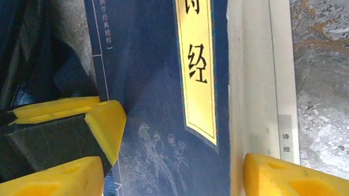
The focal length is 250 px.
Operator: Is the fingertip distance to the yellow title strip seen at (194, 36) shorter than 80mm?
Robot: yes
